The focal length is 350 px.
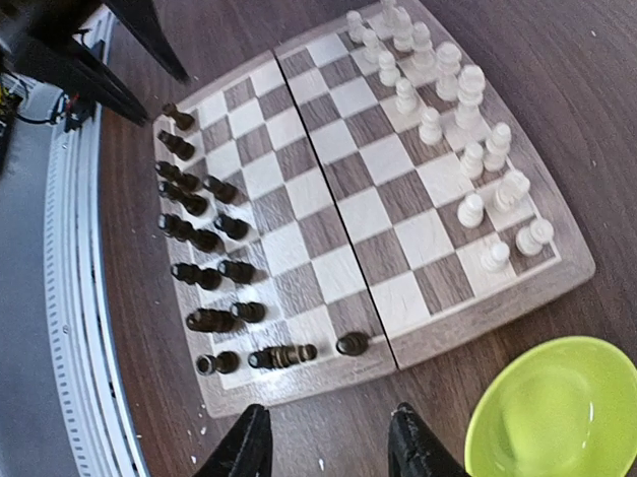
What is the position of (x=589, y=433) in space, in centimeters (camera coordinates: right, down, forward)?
(17.1, 12.5, 14.6)

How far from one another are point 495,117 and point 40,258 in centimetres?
54.9

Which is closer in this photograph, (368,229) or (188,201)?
(368,229)

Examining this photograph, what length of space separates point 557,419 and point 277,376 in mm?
189

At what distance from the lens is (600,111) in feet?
0.679

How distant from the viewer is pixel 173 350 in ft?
0.898

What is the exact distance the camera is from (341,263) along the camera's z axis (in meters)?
0.220

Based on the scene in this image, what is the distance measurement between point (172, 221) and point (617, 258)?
31.3cm

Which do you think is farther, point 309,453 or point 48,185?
point 48,185

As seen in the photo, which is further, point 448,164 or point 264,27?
point 264,27

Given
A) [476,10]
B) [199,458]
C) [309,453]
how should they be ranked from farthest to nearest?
[476,10], [199,458], [309,453]

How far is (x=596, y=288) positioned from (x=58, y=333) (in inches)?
21.12

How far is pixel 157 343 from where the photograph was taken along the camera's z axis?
0.920ft

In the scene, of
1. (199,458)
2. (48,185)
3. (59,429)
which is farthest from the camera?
(48,185)

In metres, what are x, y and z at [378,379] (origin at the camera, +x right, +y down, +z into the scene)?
(0.041, 0.096, 0.220)

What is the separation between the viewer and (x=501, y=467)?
0.524 feet

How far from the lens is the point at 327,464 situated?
0.701 feet

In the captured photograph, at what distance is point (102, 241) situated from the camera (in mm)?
335

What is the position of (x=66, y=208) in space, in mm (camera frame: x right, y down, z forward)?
(-335, -39, 373)

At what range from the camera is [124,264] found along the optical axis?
315 millimetres

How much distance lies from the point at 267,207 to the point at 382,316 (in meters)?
0.111

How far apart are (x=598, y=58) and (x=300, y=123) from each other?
11.33 inches

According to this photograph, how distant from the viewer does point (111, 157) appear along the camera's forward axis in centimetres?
36.6
